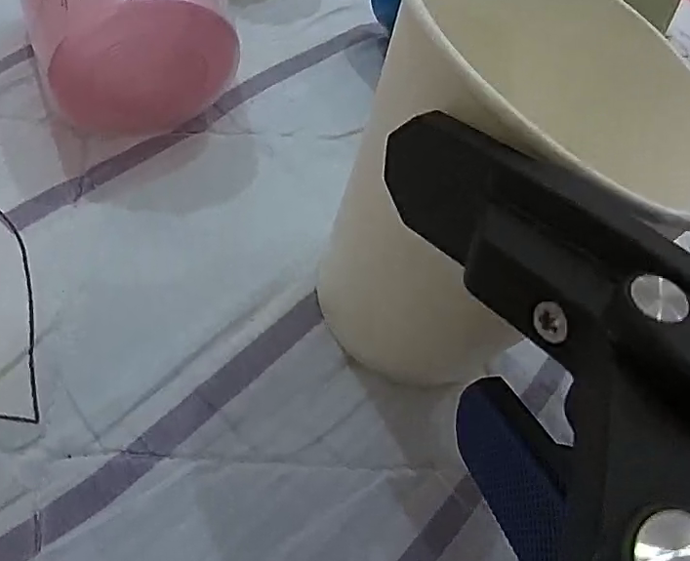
How big is the depth gap between point (x=276, y=285) and the cup seen at (x=423, y=284)? -> The distance from the camera to point (x=276, y=285) exceeds that to the cup seen at (x=423, y=284) by 39 millimetres.
For this image, determine the depth of point (x=558, y=180). -> The distance between the lens and point (x=558, y=180) is 71 millimetres.
Between point (x=235, y=457) and the cup seen at (x=423, y=284), how far is it? -> A straight line from the cup seen at (x=423, y=284) to point (x=235, y=457) would be 55 millimetres long.
Can you tell how far point (x=98, y=206) is from the camera? -> Point (x=98, y=206) has a depth from the camera of 149 millimetres.
Can you tell if point (x=86, y=452) is more than 80 millimetres away from the camera? (yes/no) -> Yes.
Which is further off, point (x=235, y=457) or point (x=189, y=174)? -> Of point (x=235, y=457) and point (x=189, y=174), the more remote from the camera is point (x=189, y=174).
For this image, determine the depth of point (x=292, y=146). -> The z-distance from the camera to point (x=292, y=146) is 180 millimetres.
